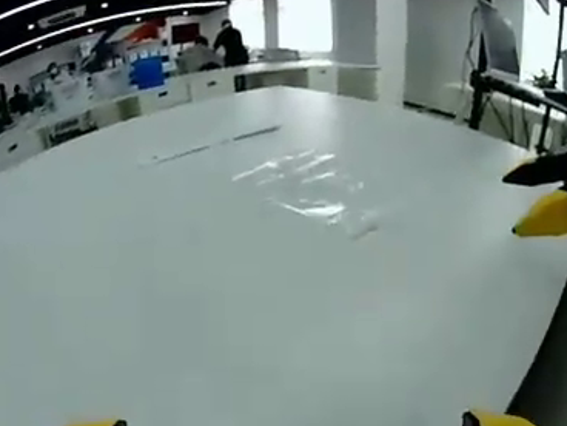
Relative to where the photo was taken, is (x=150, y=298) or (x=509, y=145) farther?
(x=509, y=145)

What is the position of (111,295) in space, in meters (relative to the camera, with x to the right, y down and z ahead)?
(-0.148, 0.065, 0.245)

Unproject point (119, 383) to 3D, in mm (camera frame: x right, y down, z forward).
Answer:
(-108, 104, 170)

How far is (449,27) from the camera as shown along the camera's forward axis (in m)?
3.51

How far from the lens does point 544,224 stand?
0.17 meters

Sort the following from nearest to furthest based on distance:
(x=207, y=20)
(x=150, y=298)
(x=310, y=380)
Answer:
(x=310, y=380) → (x=150, y=298) → (x=207, y=20)

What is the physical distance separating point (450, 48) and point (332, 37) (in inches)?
70.49

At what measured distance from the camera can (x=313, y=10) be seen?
4.60 metres

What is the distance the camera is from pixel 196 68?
367.2cm

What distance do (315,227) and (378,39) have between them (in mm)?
4318

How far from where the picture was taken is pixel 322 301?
0.23m

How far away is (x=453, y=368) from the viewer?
0.553ft

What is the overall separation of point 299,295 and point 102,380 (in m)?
0.16

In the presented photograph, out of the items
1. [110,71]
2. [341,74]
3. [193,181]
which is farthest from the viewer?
[341,74]

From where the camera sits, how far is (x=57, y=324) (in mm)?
215

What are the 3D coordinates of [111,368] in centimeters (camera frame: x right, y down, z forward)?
(-11.8, 9.9, 18.0)

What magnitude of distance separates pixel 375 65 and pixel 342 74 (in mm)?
595

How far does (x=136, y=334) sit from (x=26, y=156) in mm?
2283

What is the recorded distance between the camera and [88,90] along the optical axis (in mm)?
2018

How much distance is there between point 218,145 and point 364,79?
3834 millimetres

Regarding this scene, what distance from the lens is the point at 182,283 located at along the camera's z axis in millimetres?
255

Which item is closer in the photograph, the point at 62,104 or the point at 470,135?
the point at 470,135

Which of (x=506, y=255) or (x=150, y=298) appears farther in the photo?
(x=506, y=255)
